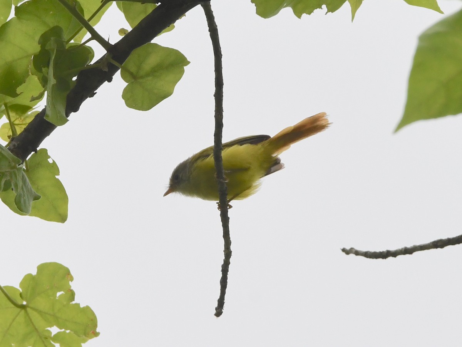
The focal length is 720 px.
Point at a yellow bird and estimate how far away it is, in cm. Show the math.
Position in the image: (241, 162)
Edge pixels: (163, 195), (330, 123)
Span in pixels = sqrt((330 - 163)^2 + (195 - 123)^2) = 182 px
Physical span ≈ 12.0 cm
Depth = focal length * physical span / span in pixels = 720 * 12.0 / 182 = 47.5 cm
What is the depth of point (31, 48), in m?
0.275
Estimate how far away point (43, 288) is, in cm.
31.0
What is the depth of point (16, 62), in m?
0.276
